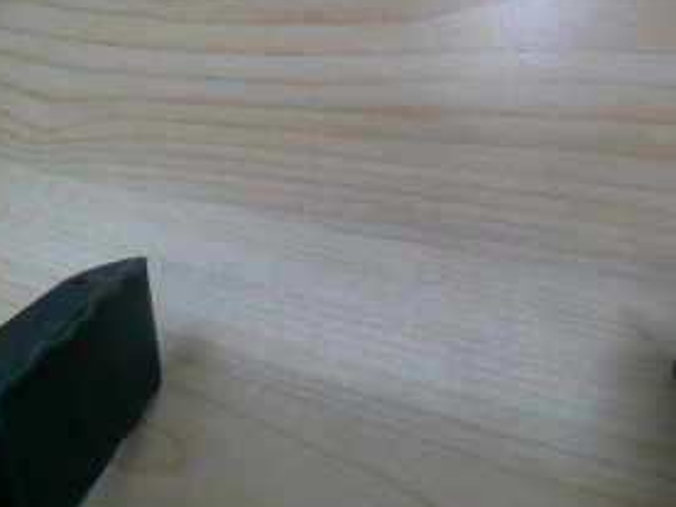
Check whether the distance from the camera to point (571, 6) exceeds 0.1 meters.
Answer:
Yes.
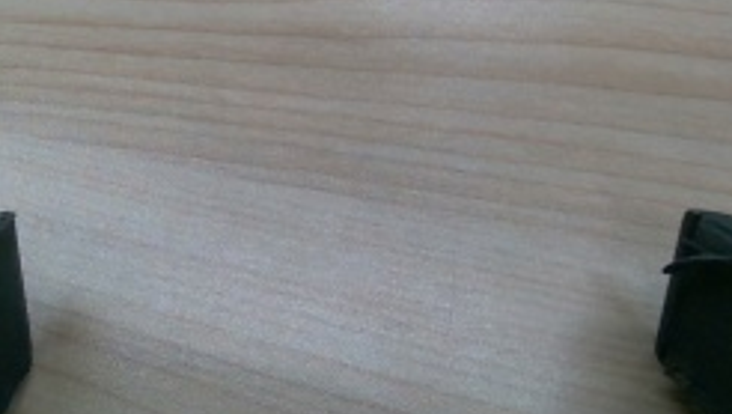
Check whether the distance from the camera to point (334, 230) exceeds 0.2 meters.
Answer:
No.
